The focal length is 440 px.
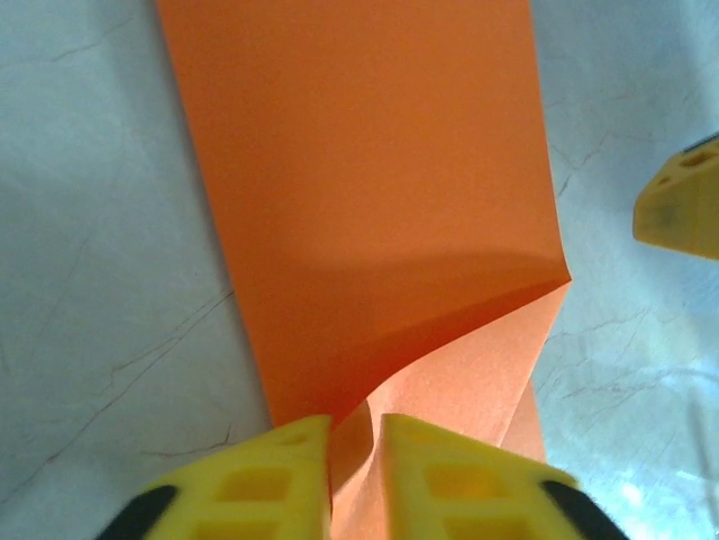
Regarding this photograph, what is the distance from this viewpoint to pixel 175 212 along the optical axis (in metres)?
0.088

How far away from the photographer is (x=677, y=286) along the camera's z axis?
0.755ft

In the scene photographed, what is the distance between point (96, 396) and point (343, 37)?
9.7cm

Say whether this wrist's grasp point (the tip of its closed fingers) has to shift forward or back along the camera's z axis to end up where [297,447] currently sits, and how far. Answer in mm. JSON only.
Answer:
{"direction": "back", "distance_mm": 17}

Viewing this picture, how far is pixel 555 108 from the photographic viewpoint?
0.168 meters

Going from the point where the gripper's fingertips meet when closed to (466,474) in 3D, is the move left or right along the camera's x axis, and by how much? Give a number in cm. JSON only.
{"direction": "right", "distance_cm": 1.8}

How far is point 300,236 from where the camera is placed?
0.336 feet

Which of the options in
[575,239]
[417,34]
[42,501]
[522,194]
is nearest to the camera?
[42,501]

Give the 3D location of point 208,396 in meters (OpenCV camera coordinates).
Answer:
(-0.030, 0.026, 0.091)

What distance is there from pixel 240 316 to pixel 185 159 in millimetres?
35

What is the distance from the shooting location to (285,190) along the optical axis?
10.1 cm

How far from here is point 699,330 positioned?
0.246 meters

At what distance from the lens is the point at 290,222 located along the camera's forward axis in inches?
3.98

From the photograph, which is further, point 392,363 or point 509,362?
point 509,362

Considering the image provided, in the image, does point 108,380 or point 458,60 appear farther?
point 458,60

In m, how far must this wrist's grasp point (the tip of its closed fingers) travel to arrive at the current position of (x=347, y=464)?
0.017

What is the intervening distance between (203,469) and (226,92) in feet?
0.240

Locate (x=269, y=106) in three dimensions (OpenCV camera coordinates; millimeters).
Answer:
(-19, -37, 99)

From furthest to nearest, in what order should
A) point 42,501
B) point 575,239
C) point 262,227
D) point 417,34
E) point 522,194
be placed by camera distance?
point 575,239, point 522,194, point 417,34, point 262,227, point 42,501

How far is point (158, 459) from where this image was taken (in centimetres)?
8.5

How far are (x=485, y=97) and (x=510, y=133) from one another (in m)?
0.016

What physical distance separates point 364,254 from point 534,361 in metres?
0.075

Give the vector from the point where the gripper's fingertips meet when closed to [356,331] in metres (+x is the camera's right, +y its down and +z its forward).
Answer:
(0.000, -0.020, 0.018)

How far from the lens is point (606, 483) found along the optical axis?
0.600ft

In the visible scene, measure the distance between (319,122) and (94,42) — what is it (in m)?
0.047

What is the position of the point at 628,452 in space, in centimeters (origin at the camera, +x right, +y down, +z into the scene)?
(12.3, 8.1, 19.5)

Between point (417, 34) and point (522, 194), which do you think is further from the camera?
point (522, 194)
